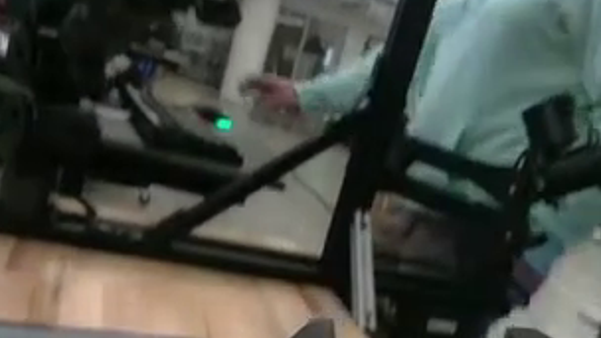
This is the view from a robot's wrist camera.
Question: I'd like to know how much farther the surface at column 335, row 161 is than the surface at column 48, row 176 from where the camera is.
Options: 21 cm | 11 cm
Answer: 11 cm

Question: closer one? the surface at column 2, row 125 / the surface at column 485, row 226
Options: the surface at column 2, row 125 | the surface at column 485, row 226
Answer: the surface at column 2, row 125

Question: How far does the camera sit from the surface at column 56, row 145?
Options: 68 cm | 119 cm
Answer: 68 cm

Question: How far away does the surface at column 38, row 101 sit from the point where this was shot?
Options: 114 cm | 66 cm
Answer: 66 cm

Question: Estimate the camera's range to the surface at column 275, row 22.
Options: 324 cm | 461 cm
Answer: 461 cm

